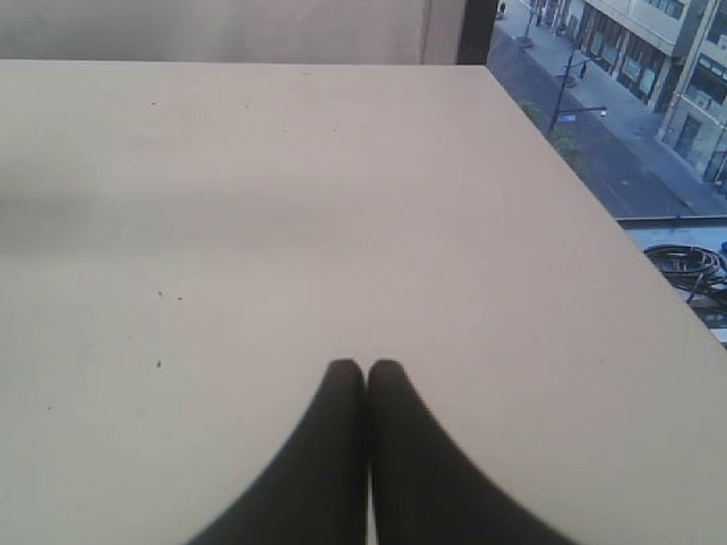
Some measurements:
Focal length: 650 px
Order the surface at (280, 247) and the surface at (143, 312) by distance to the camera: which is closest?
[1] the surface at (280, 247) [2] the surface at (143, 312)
[2]
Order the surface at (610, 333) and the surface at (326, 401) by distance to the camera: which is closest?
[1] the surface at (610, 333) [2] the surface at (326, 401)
[2]
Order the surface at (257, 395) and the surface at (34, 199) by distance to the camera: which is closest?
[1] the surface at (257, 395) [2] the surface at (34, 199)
[1]
